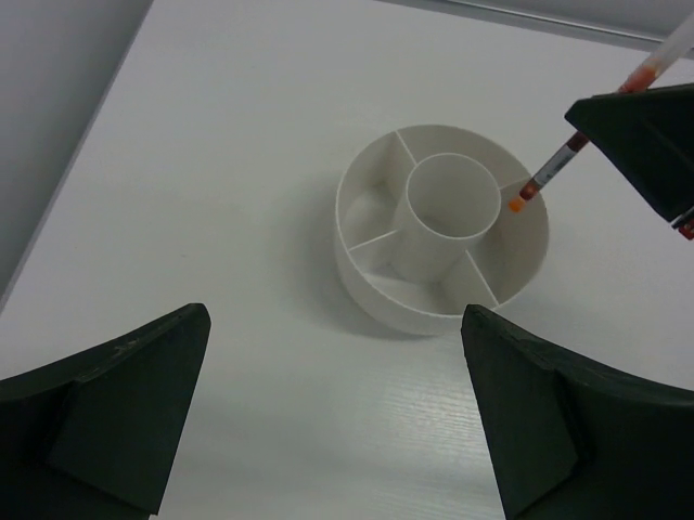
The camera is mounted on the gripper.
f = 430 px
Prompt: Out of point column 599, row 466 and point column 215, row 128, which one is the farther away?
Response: point column 215, row 128

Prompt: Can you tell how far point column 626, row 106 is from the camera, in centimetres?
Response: 21.0 centimetres

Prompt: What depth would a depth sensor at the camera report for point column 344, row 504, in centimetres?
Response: 30.3 centimetres

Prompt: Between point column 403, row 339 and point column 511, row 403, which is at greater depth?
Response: point column 403, row 339

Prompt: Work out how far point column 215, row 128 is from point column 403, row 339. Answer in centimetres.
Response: 26.9 centimetres

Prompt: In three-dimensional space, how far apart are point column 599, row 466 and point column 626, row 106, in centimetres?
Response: 20.6 centimetres

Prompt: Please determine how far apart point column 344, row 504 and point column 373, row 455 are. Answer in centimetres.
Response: 3.9 centimetres

